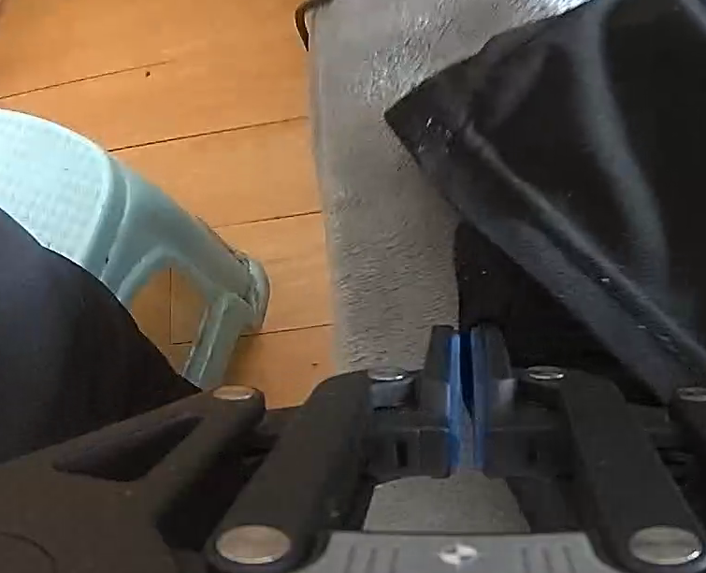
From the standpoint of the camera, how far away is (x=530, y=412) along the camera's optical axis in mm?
96

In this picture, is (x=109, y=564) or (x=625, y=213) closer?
(x=109, y=564)

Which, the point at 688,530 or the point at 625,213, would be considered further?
the point at 625,213

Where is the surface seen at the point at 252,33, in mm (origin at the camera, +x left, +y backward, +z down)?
(139, -870, -327)

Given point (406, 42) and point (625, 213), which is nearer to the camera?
point (625, 213)

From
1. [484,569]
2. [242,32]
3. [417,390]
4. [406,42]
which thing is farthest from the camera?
[242,32]

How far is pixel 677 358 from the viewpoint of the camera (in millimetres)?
121

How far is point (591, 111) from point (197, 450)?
4.13 inches

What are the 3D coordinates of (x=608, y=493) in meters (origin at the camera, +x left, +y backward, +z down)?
(-0.025, -0.066, 0.022)

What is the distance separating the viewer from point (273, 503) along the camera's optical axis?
2.69 inches

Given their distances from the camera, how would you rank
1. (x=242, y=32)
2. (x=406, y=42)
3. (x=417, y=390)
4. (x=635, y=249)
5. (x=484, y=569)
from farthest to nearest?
(x=242, y=32), (x=406, y=42), (x=635, y=249), (x=417, y=390), (x=484, y=569)

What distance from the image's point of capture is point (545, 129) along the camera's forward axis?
139 mm

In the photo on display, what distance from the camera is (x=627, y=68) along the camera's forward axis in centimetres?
14.0

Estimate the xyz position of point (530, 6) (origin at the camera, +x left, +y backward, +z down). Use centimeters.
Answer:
(-4.4, -16.1, -7.0)

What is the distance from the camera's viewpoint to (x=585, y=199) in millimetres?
133

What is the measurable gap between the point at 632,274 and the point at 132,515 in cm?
10.2

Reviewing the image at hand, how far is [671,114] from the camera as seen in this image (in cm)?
13.4

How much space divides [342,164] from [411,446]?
100mm

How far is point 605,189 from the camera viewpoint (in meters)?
0.133

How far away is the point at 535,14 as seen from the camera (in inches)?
6.30

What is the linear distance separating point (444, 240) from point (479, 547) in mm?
106

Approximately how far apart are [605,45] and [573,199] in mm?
39

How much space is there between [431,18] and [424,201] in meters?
0.051
